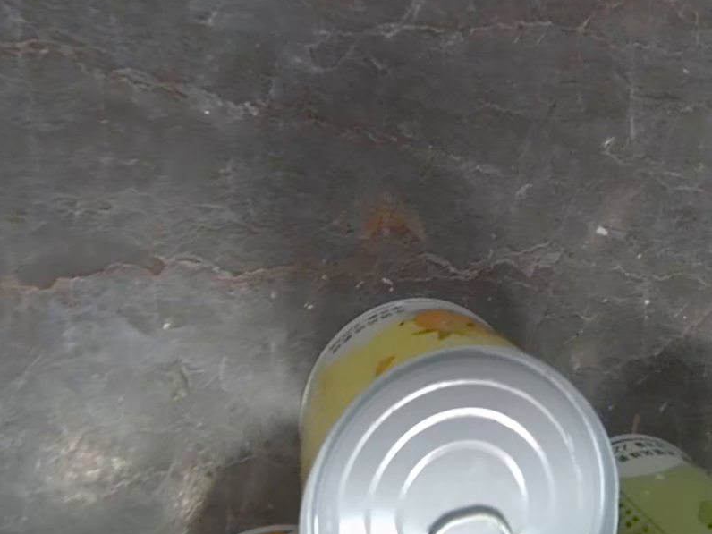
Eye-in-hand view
### From the camera, how far is the upright yellow can @ 458,517? A rough figure will do. Use a full sentence.
In camera coordinates, the upright yellow can @ 458,517 has a depth of 14 centimeters.

### How far away does the point at 291,72 sit from the point where this was shot? A rough figure will do. Use a full sentence.
The camera is separated from the point at 291,72 by 18 centimeters.

